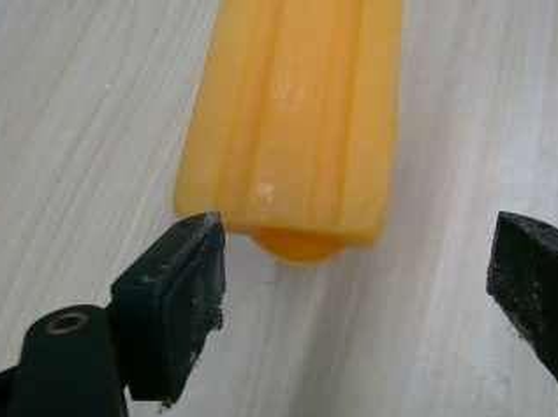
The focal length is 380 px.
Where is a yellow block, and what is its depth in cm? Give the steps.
Position in the image: (291, 138)
Edge pixels: (194, 111), (395, 137)
Size in the image = sqrt((395 - 194)^2 + (137 - 111)^2) = 203 px
Actual size: about 7.0 cm
Depth = focal length * actual size / size in the image = 380 * 7.0 / 203 = 13.1 cm
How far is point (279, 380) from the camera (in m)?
0.19
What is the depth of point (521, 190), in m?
0.21
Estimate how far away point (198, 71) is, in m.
0.24
